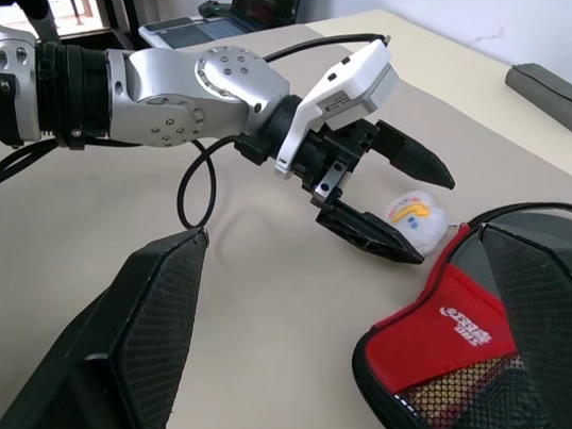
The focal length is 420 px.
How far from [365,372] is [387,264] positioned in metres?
0.115

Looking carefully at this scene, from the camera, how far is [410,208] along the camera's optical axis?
0.343 meters

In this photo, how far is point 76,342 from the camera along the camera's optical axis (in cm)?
6.1

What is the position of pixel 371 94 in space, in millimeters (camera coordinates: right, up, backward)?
(51, 72, -247)

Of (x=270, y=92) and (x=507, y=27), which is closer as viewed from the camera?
(x=270, y=92)

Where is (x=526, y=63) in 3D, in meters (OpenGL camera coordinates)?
(0.392, 0.246, -0.654)

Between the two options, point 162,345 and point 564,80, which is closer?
point 162,345

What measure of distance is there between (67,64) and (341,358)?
263mm

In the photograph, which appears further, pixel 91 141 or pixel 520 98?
pixel 520 98

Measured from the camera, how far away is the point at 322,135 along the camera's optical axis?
0.292 meters

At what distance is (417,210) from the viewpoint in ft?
1.113

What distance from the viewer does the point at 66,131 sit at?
270mm

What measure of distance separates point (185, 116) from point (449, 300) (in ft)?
0.751

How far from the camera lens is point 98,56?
0.873ft

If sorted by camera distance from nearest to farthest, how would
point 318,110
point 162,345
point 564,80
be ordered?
point 162,345, point 318,110, point 564,80

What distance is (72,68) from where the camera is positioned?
256 millimetres

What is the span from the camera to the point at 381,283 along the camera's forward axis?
0.342m

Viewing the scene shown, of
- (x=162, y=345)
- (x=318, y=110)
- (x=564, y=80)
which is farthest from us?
(x=564, y=80)

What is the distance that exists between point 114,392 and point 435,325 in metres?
0.263

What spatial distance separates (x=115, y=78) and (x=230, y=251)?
0.539ft

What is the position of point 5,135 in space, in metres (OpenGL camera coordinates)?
(-0.172, 0.048, -0.256)

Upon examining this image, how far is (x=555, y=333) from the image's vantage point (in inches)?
2.87
